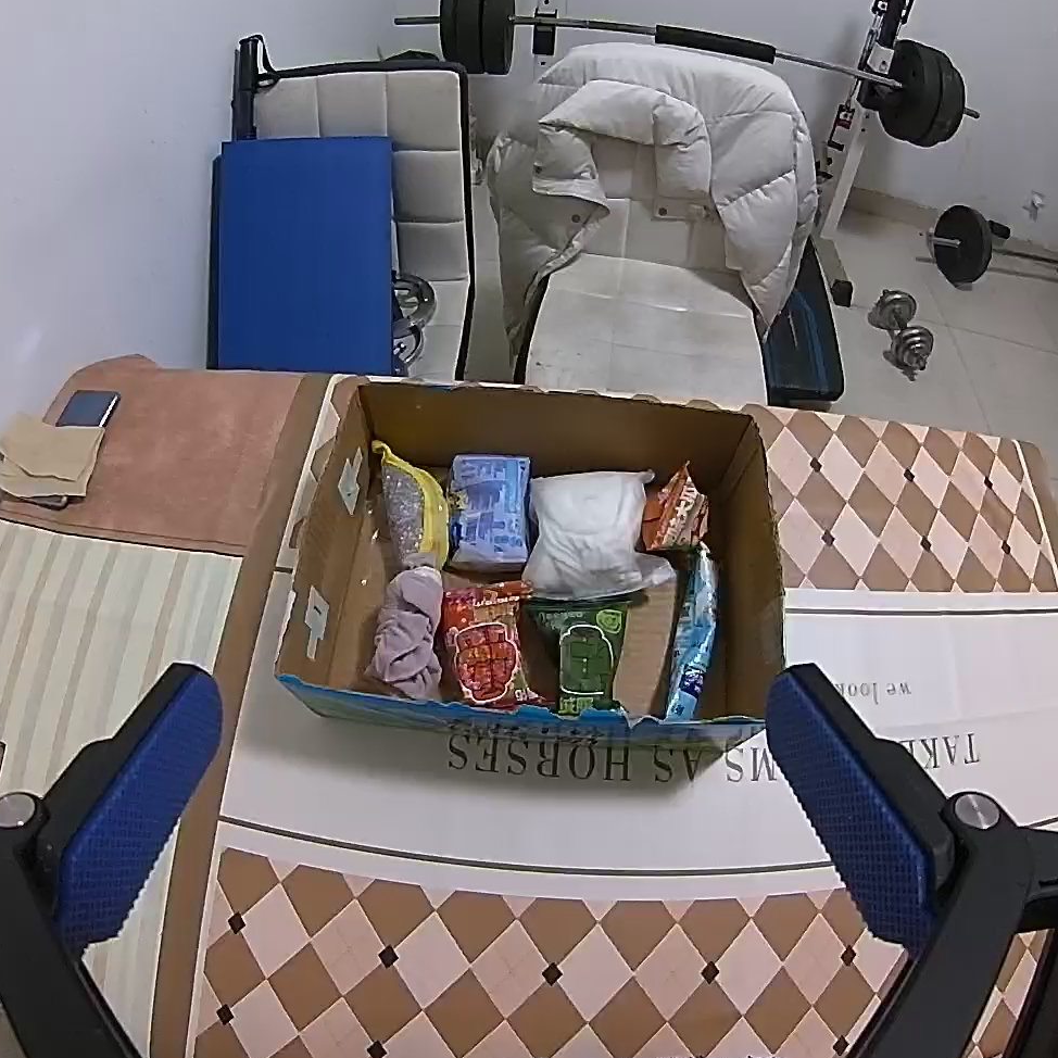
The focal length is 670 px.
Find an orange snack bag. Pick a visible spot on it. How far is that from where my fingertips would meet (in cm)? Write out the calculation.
Where the fingertips would meet: pixel (484, 640), depth ≈ 13.1 cm
Orange snack bag: pixel (675, 511), depth ≈ 50.4 cm
Ahead = object depth - fingertip depth = 50.4 - 13.1 = 37.3 cm
Right of the fingertips ≈ 14.8 cm
Down from the fingertips ≈ 0.0 cm
Total distance = sqrt(ahead^2 + right^2 + down^2) = sqrt(37.3^2 + 14.8^2 + 0.0^2) = 40.1 cm
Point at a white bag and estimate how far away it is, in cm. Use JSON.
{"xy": [588, 530], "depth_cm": 51.3}
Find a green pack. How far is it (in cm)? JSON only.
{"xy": [582, 655], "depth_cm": 46.6}
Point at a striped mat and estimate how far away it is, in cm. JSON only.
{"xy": [51, 606], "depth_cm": 53.6}
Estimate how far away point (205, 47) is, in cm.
83.0
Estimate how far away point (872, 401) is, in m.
1.57
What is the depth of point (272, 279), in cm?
100.7
